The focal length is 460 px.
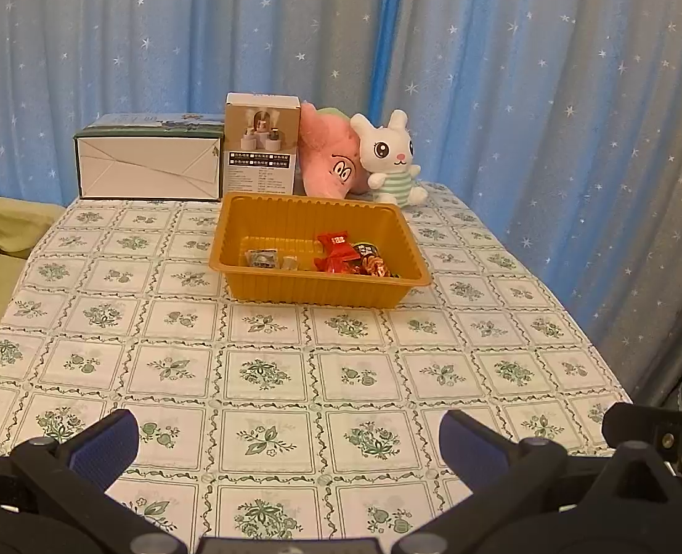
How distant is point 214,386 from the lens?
1.486 feet

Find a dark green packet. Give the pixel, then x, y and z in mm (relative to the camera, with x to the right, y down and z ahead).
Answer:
(366, 249), at (39, -42, 698)

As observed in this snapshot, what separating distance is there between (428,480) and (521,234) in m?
0.945

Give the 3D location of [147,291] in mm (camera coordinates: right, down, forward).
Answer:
(-252, 18, 566)

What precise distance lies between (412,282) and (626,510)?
0.509 meters

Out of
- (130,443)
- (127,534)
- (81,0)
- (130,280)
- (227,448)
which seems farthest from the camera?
(81,0)

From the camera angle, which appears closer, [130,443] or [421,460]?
[130,443]

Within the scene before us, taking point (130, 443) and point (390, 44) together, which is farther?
point (390, 44)

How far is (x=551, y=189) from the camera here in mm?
1093

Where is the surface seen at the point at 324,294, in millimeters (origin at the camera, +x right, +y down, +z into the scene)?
(-20, 21, 580)

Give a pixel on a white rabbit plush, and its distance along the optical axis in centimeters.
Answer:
[391,159], 83.4 centimeters

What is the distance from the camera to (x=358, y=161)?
2.855ft

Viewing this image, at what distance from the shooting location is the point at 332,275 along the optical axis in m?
0.552

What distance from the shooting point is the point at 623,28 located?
850 mm

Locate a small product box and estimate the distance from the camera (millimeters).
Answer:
(262, 144), 805 millimeters

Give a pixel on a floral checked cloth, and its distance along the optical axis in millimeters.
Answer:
[277, 369], 489 millimeters

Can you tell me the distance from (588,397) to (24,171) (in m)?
1.544

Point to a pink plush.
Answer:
(329, 159)

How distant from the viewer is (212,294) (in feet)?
1.922

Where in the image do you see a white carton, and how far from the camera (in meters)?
(148,169), 0.765 meters

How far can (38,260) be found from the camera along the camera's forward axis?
0.578 metres

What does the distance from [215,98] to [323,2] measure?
0.370 metres

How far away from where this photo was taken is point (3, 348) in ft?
1.390
